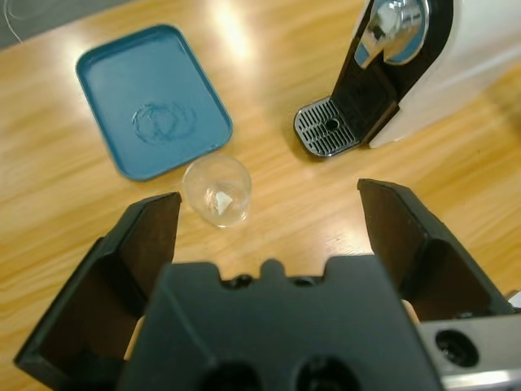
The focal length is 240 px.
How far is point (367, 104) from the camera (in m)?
0.29
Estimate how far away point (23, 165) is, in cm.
32.7
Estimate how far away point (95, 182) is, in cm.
32.9
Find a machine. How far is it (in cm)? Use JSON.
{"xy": [407, 57], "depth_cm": 20.9}
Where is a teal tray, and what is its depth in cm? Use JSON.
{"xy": [151, 98], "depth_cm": 36.2}
